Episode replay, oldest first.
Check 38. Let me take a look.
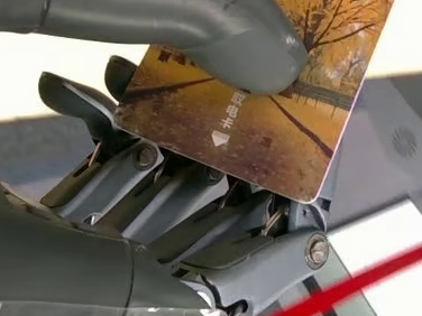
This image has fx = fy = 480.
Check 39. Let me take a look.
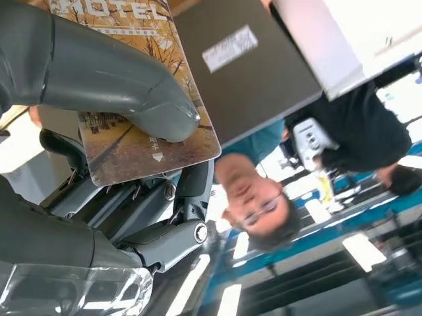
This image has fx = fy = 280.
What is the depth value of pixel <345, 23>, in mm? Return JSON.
{"result_mm": 471}

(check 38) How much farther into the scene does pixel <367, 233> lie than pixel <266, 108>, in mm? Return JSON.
{"result_mm": 3269}

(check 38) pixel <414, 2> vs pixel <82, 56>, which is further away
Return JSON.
{"result": "pixel <414, 2>"}

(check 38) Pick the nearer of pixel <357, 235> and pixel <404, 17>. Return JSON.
{"result": "pixel <404, 17>"}

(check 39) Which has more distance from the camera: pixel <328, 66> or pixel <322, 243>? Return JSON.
{"result": "pixel <322, 243>"}

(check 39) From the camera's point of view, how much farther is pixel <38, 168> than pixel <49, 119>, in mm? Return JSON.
{"result_mm": 1163}

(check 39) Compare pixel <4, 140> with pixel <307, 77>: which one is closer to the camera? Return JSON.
{"result": "pixel <307, 77>"}

